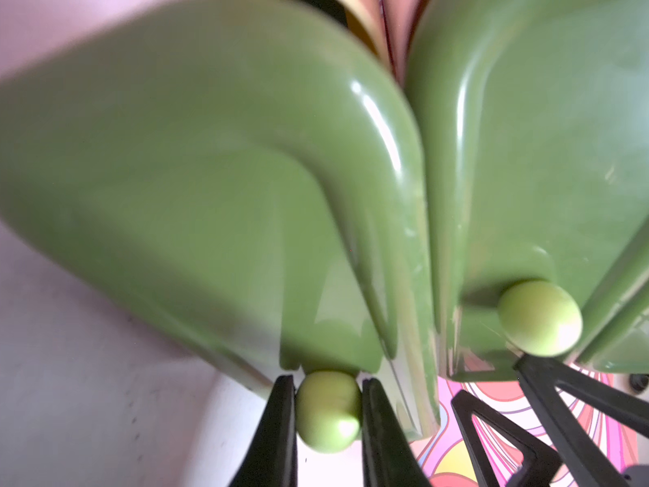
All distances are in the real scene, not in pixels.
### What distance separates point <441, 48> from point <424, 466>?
716 millimeters

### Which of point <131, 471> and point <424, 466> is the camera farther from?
point <424, 466>

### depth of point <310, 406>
88 millimeters

